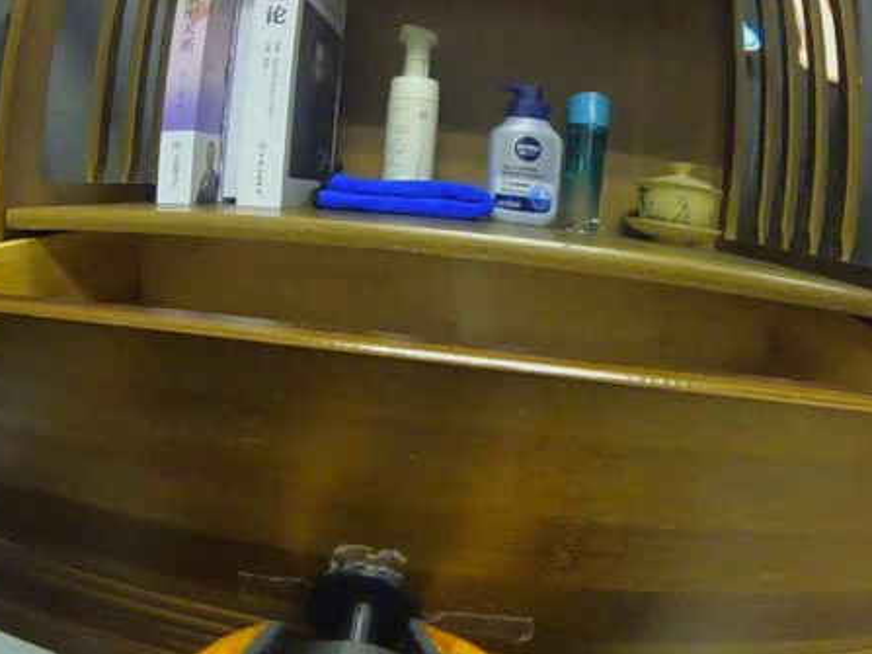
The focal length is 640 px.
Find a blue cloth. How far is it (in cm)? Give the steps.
Location: (402, 198)
Edges: (319, 191), (496, 203)
Span in pixels = √((496 − 319)² + (203 − 191)²) = 177 px
Physical span ≈ 14.0 cm
Distance = focal length × physical span ÷ span in pixels = 640 × 14.0 ÷ 177 = 50.6 cm
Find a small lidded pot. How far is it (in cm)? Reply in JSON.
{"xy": [681, 202], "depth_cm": 49.8}
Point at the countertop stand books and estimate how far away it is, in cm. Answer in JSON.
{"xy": [258, 65], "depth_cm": 42.2}
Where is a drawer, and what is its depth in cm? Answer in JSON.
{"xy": [445, 477], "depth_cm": 13.8}
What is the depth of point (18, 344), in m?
0.143
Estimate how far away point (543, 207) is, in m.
0.514
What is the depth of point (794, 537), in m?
0.132
